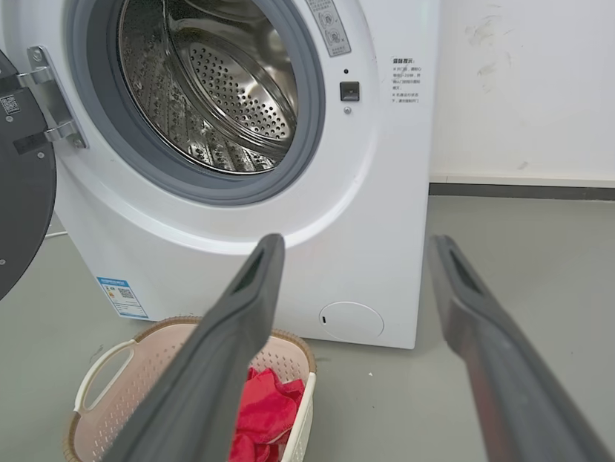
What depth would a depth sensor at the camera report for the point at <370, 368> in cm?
67.1 cm, roughly.
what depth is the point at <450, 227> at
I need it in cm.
Roughly 96.5 cm.
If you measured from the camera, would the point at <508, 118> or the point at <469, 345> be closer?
The point at <469, 345> is closest.
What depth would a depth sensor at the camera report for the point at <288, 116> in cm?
About 84.5 cm.
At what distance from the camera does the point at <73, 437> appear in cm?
48.3 cm.
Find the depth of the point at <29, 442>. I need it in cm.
Looks like 65.2 cm.
